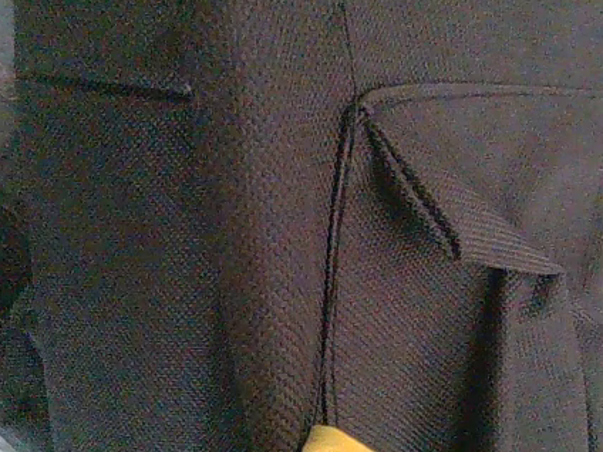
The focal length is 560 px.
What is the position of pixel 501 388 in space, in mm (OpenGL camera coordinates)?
(43, -35, -121)

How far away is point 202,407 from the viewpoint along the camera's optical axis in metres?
0.103

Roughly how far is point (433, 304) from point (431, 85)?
44mm

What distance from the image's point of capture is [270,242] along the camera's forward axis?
0.078m

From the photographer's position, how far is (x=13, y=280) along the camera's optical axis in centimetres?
13.6

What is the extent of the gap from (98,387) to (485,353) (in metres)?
0.084

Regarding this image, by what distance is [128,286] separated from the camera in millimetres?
110

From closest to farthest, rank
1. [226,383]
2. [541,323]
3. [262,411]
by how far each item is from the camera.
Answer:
[262,411]
[226,383]
[541,323]

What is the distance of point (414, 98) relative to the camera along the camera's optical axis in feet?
0.361

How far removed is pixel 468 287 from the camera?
11.8cm

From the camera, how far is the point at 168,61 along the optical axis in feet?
0.317

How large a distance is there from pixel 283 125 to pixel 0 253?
3.70 inches

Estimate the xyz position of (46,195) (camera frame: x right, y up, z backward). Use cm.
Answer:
(-5.5, 0.7, -11.9)

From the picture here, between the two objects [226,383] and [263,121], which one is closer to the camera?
[263,121]

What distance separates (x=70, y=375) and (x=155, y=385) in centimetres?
2.7

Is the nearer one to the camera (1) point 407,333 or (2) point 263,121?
(2) point 263,121

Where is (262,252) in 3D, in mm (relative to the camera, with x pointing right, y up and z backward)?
(-5, -4, -77)

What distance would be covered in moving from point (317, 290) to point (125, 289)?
4.3 cm

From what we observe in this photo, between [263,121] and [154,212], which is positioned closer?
[263,121]

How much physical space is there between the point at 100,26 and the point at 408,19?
5.8 cm

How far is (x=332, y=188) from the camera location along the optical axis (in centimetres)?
9.4

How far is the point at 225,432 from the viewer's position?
10.2 cm

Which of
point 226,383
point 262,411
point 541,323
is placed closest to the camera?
point 262,411
